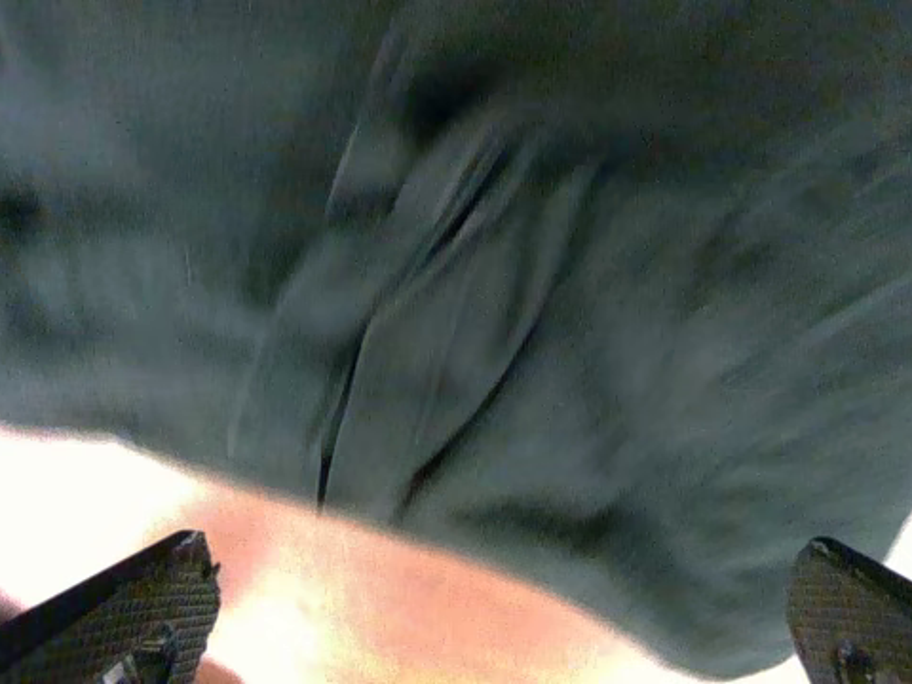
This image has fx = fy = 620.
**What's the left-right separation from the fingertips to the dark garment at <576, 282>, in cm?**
right: 2.3

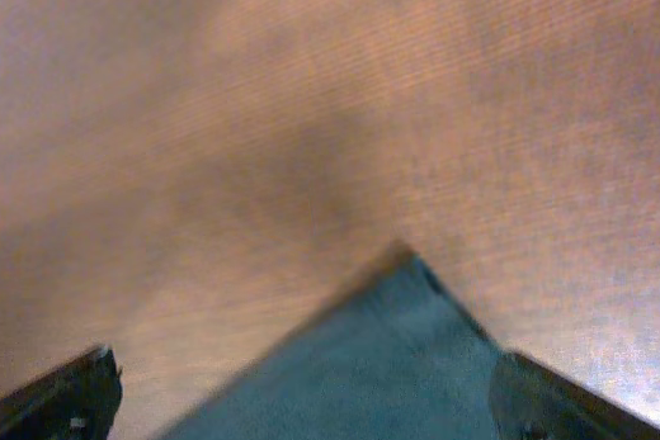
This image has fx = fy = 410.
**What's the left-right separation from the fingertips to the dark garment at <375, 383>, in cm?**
right: 2.9

